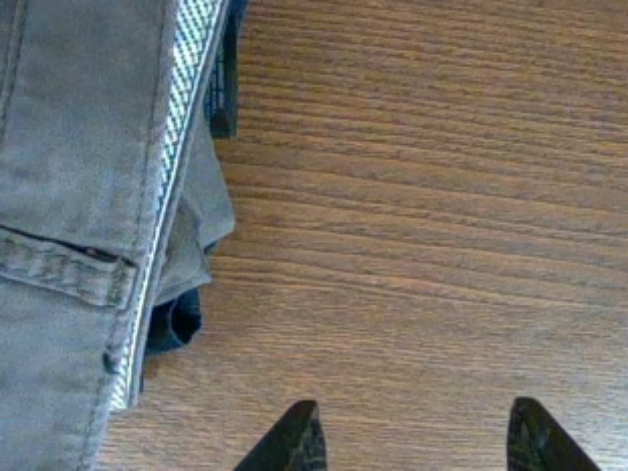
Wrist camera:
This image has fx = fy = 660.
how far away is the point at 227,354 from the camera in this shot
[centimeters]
22 cm.
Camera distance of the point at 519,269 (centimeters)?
I'd estimate 21 cm.
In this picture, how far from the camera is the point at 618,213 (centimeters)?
20 cm from the camera.
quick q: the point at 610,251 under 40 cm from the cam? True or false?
True
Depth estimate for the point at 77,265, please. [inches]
Around 6 in.
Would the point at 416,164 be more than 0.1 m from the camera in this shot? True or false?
True
